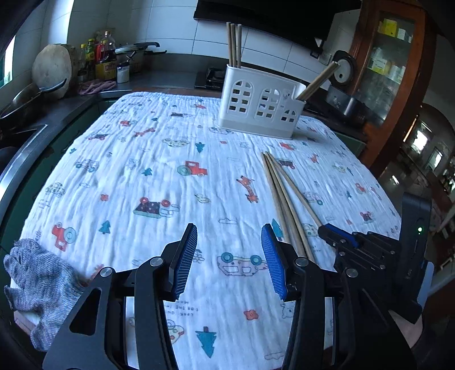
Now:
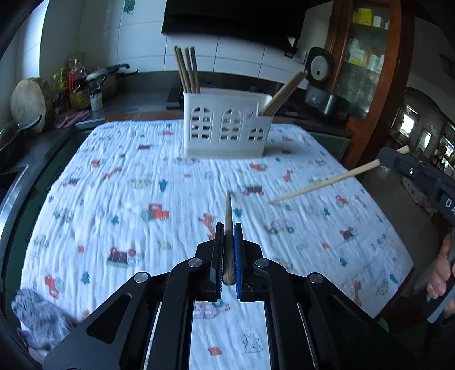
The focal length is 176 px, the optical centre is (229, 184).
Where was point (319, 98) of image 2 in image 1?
[340, 99]
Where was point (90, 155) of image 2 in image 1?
[119, 116]
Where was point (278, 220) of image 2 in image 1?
[309, 192]
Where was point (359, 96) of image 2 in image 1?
[377, 104]
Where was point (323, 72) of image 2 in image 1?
[345, 76]
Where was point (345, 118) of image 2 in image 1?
[362, 122]
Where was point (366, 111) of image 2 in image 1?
[383, 118]
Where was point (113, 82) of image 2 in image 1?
[141, 58]
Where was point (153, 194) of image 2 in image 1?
[190, 153]
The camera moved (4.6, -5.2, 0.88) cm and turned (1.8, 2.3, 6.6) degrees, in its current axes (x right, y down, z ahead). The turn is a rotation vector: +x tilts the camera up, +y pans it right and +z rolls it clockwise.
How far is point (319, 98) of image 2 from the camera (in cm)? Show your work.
Match in image 1: (340, 99)
Lens distortion: too large to triangulate
Estimated depth ≈ 90.6 cm
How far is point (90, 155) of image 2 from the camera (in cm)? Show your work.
Match in image 1: (119, 116)
Lens distortion: too large to triangulate
Estimated depth ≈ 33.9 cm
